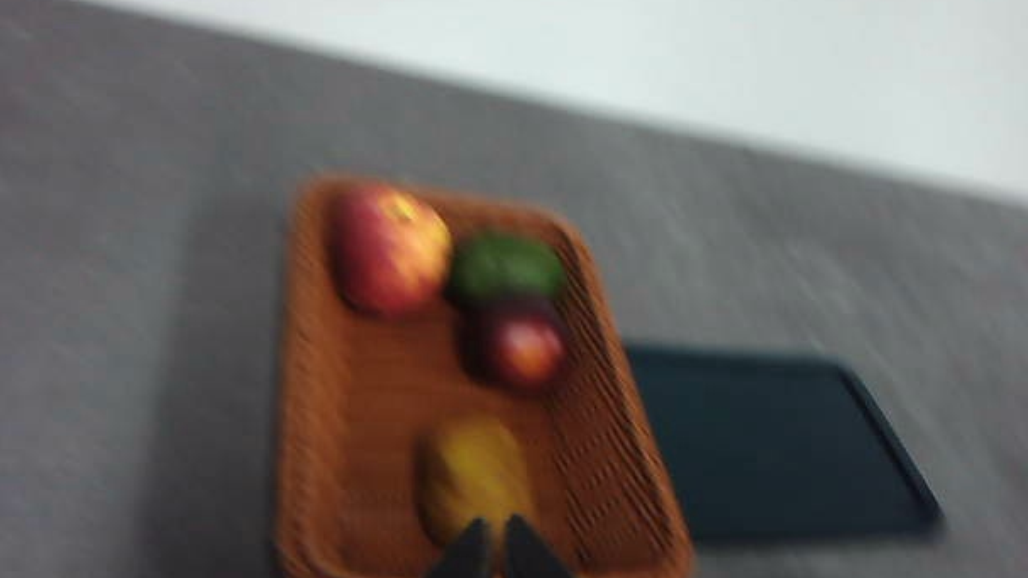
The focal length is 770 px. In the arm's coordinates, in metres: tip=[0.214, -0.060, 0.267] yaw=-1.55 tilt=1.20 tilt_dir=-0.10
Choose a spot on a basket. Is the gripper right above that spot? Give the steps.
Basket: at (336, 507)
Where the gripper would land: below the image
Error right in the image: about -0.019 m
Error up in the image: about 0.160 m
Image right, in the arm's axes = (cos(yaw), sin(yaw)) = (cos(-1.55), sin(-1.55)) = (0.021, -1.000)
Image up, in the arm's axes = (-sin(yaw), cos(yaw)) = (1.000, 0.021)
Move = error right * image right + error up * image up = -0.019 * (0.021, -1.000) + 0.160 * (1.000, 0.021) = (0.160, 0.022) m
Target = tip + move = (0.214, -0.060) + (0.160, 0.022) = (0.374, -0.038) m
Distance to move = sqrt(0.160^2 + 0.022^2) = 0.162 m
Lined up (within 0.02 m)? 0.162 >= 0.02, so no
